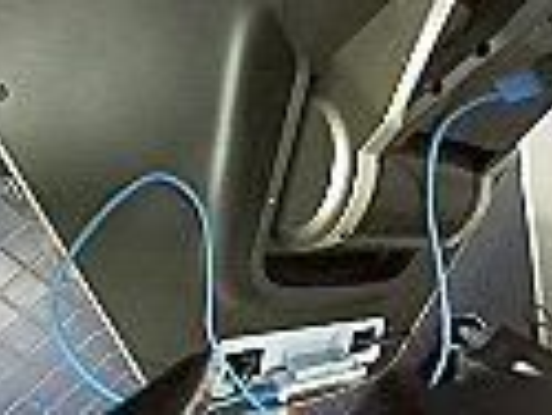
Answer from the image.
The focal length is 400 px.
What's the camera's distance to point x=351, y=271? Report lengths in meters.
About 0.408 m.
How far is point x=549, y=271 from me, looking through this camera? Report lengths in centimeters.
147.6 cm, roughly.
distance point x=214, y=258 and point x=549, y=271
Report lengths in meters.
Approximately 1.578 m.
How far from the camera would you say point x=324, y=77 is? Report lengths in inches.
That's 11.2 in.
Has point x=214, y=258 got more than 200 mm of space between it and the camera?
yes
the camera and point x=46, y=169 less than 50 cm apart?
yes
